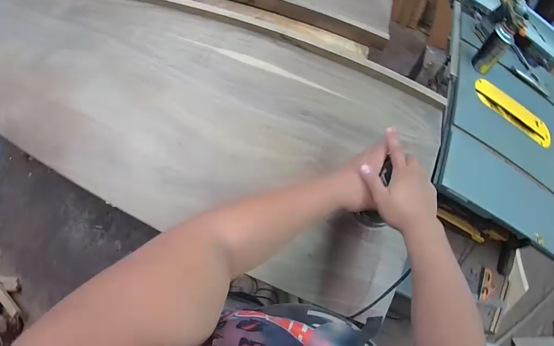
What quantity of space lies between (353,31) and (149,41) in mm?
519

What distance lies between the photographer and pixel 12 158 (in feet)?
4.840

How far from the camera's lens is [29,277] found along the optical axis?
48.61 inches

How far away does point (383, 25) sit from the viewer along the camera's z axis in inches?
31.96

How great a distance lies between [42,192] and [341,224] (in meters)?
1.531

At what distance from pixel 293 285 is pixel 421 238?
0.260 metres

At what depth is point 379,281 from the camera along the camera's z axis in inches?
24.26

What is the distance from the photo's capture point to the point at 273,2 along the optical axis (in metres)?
0.813

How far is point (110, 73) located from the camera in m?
0.696

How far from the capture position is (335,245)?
626 mm

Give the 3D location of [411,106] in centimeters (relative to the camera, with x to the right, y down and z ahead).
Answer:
(33.5, -15.8, 75.3)

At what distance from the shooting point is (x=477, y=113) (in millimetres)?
781

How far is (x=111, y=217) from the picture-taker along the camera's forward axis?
1.489m

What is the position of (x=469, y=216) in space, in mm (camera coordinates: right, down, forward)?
(616, 135, 914)

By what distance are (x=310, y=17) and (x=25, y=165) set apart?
1.664 metres

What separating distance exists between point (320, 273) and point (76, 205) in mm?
1357

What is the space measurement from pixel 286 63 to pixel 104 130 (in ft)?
1.477

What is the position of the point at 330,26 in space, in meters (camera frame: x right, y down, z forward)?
(0.151, -0.370, 0.788)
